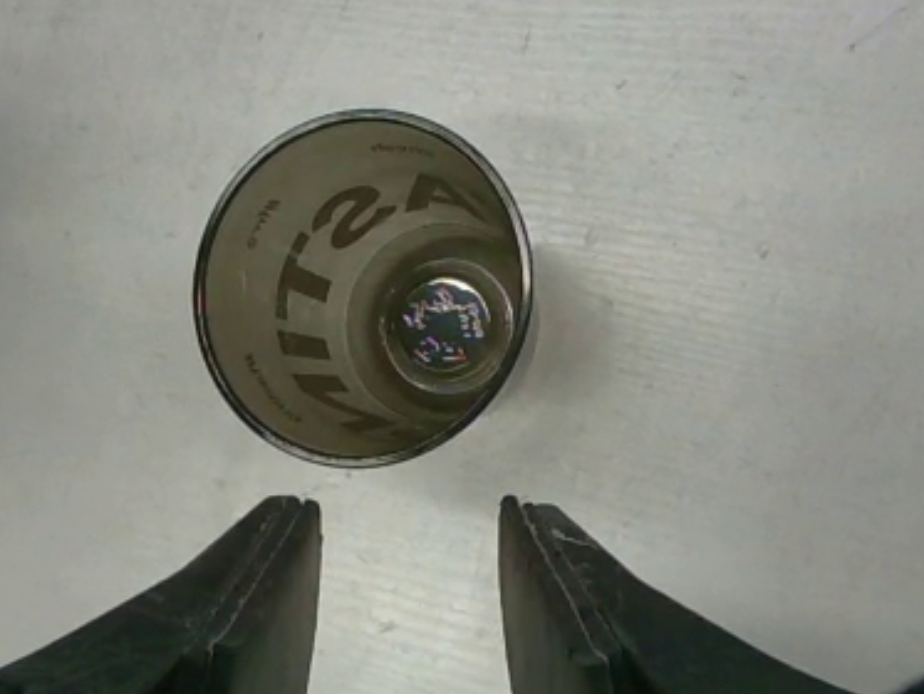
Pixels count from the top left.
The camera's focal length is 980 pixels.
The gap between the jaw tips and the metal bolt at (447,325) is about 18.2 centimeters.
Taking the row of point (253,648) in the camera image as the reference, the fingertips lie above it.
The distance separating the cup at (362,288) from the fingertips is 18.3 centimeters.
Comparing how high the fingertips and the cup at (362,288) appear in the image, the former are lower.
